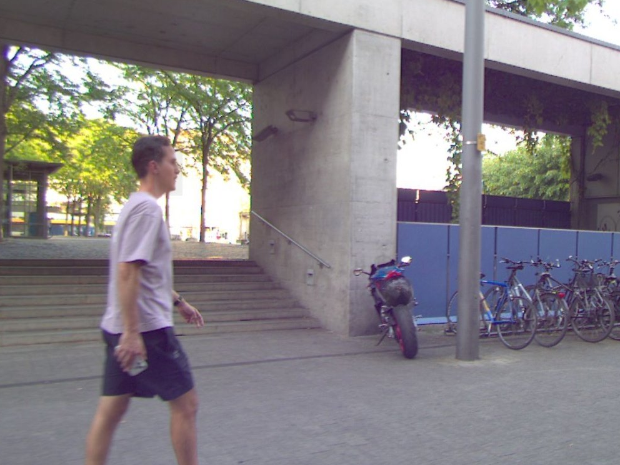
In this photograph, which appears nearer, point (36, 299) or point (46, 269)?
point (36, 299)

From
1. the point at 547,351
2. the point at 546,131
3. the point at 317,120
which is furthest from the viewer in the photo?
the point at 546,131

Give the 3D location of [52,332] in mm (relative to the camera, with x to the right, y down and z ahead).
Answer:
(-3083, 1164, 7790)

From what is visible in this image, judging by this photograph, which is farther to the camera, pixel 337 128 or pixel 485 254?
pixel 485 254

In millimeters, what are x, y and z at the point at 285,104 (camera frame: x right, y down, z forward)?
(-378, -2028, 10313)

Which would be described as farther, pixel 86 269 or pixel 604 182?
pixel 604 182

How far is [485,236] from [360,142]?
2.82 m

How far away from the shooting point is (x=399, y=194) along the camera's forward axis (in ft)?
45.1

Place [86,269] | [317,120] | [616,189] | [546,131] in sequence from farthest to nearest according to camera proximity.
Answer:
[546,131] → [616,189] → [317,120] → [86,269]

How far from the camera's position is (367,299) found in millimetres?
8762

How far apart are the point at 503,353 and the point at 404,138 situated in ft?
15.3

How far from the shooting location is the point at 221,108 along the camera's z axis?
29999mm

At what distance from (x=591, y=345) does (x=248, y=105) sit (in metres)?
7.57

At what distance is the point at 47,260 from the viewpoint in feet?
33.4

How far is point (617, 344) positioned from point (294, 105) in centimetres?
569

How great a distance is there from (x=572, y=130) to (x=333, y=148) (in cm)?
983

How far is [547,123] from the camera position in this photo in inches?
612

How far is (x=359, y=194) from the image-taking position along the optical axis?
8.71 meters

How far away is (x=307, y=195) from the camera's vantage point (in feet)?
31.7

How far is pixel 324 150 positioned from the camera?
9300 millimetres

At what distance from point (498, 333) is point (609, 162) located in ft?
30.5

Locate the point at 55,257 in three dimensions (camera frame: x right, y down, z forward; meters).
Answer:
(-4.05, 0.39, 10.43)

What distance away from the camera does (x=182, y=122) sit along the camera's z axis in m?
39.9
